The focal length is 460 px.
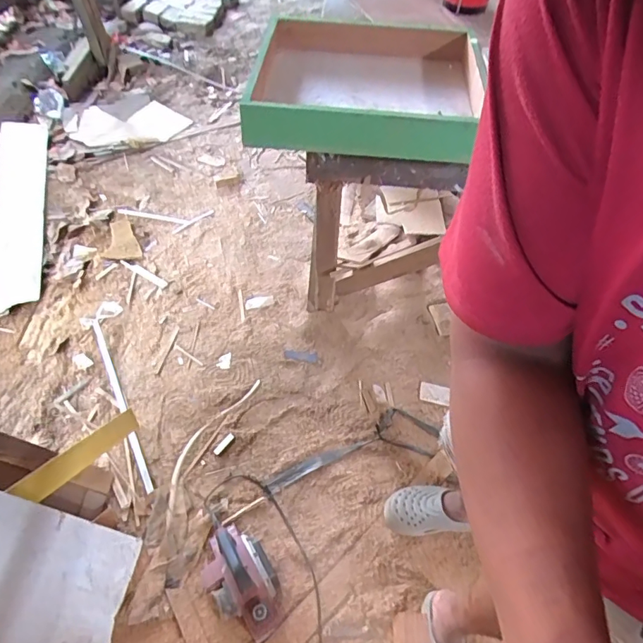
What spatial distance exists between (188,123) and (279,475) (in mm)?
1925

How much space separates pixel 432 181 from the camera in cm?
113.3

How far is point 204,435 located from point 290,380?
32.1 cm

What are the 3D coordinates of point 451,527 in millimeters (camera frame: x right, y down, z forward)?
(350, 556, 1240)

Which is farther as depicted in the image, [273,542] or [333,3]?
[333,3]

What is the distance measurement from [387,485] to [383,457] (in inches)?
3.24

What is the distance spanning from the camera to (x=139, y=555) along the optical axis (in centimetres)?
117.0

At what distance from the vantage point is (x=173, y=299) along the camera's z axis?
1681 mm

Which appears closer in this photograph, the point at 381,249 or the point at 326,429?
the point at 326,429

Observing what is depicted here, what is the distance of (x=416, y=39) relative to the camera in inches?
50.66

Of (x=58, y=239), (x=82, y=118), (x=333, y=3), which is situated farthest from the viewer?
(x=82, y=118)

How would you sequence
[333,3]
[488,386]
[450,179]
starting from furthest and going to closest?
[333,3], [450,179], [488,386]

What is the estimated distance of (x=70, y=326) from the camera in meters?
1.60

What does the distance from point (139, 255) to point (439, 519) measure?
1.43 m

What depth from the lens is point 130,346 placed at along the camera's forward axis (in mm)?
1567

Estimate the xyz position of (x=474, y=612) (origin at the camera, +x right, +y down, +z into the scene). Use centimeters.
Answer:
(31.6, 60.0, 94.9)

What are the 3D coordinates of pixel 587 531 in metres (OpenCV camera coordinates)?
(0.162, 0.128, 0.281)

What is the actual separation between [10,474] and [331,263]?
3.255 ft

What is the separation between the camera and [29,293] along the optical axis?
167.5 cm

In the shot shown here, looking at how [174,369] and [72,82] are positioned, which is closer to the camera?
[174,369]

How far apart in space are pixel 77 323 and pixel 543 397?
1.64 m

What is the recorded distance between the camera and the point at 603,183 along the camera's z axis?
0.22 m

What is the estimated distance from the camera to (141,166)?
2151mm
